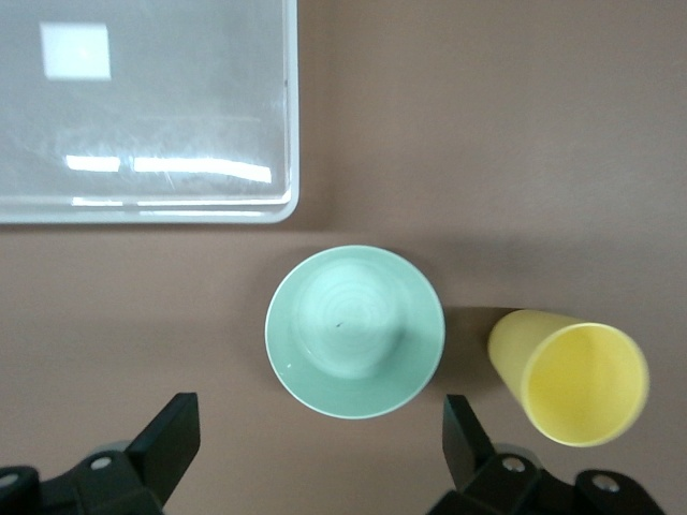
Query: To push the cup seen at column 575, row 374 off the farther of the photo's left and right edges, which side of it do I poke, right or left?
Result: right
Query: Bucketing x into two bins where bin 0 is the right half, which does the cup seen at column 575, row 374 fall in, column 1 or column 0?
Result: column 0
